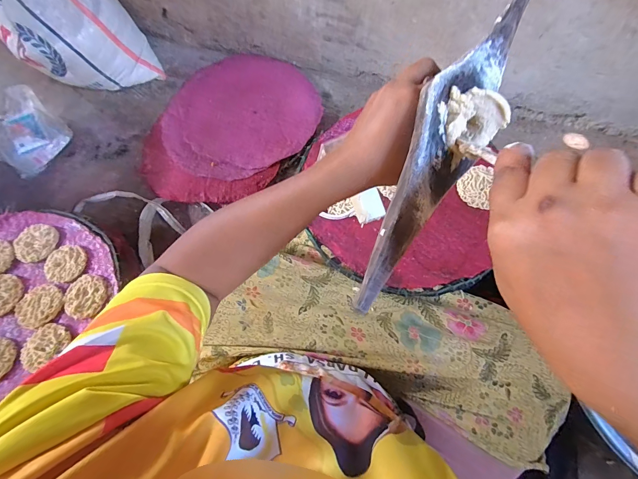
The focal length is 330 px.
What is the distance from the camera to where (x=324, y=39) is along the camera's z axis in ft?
2.69

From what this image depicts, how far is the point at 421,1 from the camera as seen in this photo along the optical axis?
2.202 ft

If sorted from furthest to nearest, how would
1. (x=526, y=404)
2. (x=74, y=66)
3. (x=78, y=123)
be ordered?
(x=78, y=123), (x=74, y=66), (x=526, y=404)

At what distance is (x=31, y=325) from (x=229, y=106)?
2.117 feet

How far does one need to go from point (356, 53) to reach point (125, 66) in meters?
0.61

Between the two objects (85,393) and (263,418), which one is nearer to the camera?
(85,393)

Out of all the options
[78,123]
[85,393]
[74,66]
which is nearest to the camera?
[85,393]

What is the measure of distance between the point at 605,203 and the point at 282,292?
0.45m

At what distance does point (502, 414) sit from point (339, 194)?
0.40 m

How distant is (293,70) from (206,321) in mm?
758

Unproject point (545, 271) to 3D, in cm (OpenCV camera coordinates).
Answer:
(10.1, 1.4, 14.7)

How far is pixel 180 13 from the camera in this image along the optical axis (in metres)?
0.90

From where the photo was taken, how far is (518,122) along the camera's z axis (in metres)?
0.84

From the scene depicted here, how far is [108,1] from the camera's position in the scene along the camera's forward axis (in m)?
0.83

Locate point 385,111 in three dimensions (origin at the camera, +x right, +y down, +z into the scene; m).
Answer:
(0.051, -0.098, 0.252)

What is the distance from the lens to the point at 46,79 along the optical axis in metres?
0.96

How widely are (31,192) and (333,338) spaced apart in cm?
83.4

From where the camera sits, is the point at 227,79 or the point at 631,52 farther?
the point at 227,79

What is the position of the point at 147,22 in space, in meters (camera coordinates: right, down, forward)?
(-0.494, -0.624, 0.947)

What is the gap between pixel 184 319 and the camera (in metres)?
0.27

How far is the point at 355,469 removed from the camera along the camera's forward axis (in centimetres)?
27.1

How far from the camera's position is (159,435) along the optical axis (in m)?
0.20
